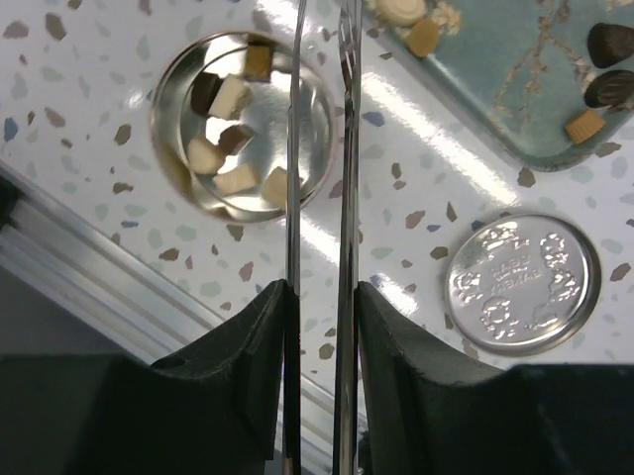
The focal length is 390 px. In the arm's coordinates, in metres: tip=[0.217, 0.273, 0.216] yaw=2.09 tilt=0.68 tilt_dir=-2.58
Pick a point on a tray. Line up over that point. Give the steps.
Tray: at (513, 63)
Going straight down, the gripper lands at: (333, 218)
Offset right in the image ≈ 0.143 m
Offset up in the image ≈ 0.126 m
Image right, in the arm's axes = (cos(yaw), sin(yaw)) = (cos(2.09), sin(2.09)) = (-0.496, 0.868)
Image up, in the arm's axes = (-sin(yaw), cos(yaw)) = (-0.868, -0.496)
Move = offset right × image right + offset up × image up = 0.143 × (-0.496, 0.868) + 0.126 × (-0.868, -0.496) = (-0.180, 0.062) m
Target = tip + move = (0.217, 0.273) + (-0.180, 0.062) = (0.037, 0.335) m
Distance to move = √((-0.180)² + 0.062²) = 0.190 m
Lined up to begin with (within 0.02 m)? 0.190 ≥ 0.02, so no
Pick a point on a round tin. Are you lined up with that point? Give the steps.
Round tin: at (522, 289)
Going straight down, the gripper lands at: (333, 218)
Offset right in the image ≈ 0.175 m
Offset up in the image ≈ -0.067 m
Image right, in the arm's axes = (cos(yaw), sin(yaw)) = (cos(2.09), sin(2.09)) = (-0.496, 0.868)
Image up, in the arm's axes = (-sin(yaw), cos(yaw)) = (-0.868, -0.496)
Move = offset right × image right + offset up × image up = 0.175 × (-0.496, 0.868) + (-0.067) × (-0.868, -0.496) = (-0.029, 0.185) m
Target = tip + move = (0.217, 0.273) + (-0.029, 0.185) = (0.188, 0.458) m
Distance to move = √((-0.029)² + 0.185²) = 0.187 m
Lined up (within 0.02 m)? 0.187 ≥ 0.02, so no
